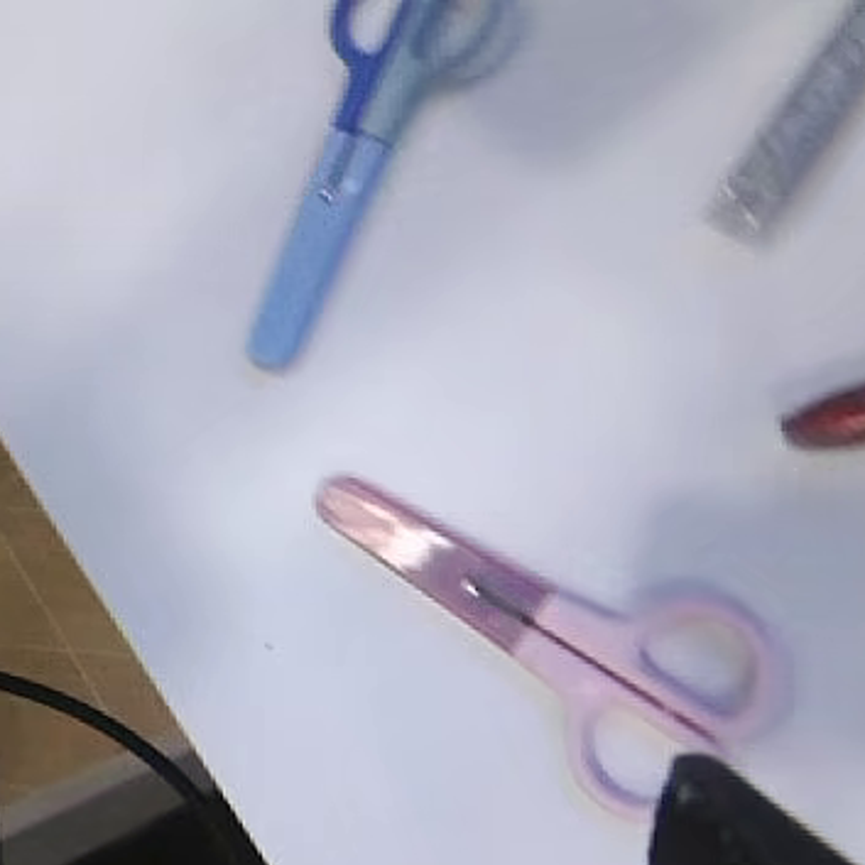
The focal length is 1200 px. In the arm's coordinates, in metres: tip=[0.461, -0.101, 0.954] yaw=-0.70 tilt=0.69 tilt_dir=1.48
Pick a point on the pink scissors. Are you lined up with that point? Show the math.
Pink scissors: pixel (569, 643)
Where the gripper would land if lowered straight down: (619, 732)
Gap right in the picture ~ -0.010 m
Gap up in the picture ~ 0.020 m
Picture right, in the arm's axes = (cos(yaw), sin(yaw)) = (cos(-0.70), sin(-0.70)) = (0.765, -0.644)
Picture up, in the arm's axes = (-sin(yaw), cos(yaw)) = (0.644, 0.765)
Move = gap right * picture right + gap up * picture up = -0.010 * (0.765, -0.644) + 0.020 * (0.644, 0.765) = (0.005, 0.022) m
Goal = tip + move = (0.461, -0.101) + (0.005, 0.022) = (0.466, -0.079) m
Distance to move = sqrt(0.005**2 + 0.022**2) = 0.023 m
Lined up (within 0.02 m)? 0.023 >= 0.02, so no
